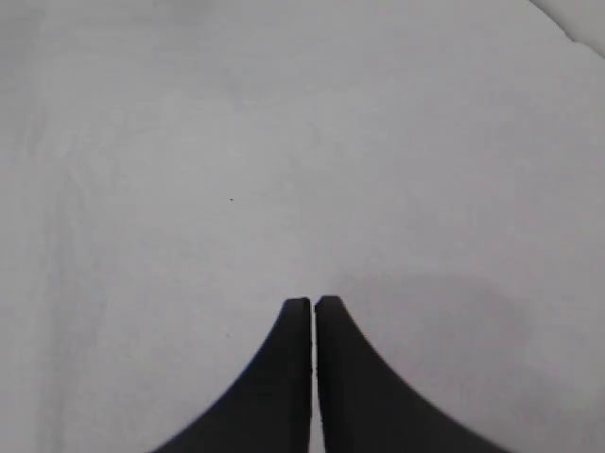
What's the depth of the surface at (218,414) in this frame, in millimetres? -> 76 millimetres
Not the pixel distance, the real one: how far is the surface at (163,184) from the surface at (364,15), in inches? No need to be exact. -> 10 inches
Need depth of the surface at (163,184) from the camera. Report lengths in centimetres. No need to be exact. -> 28 centimetres
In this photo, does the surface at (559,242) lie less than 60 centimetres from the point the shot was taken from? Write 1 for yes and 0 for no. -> 1
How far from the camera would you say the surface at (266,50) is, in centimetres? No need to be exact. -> 37 centimetres
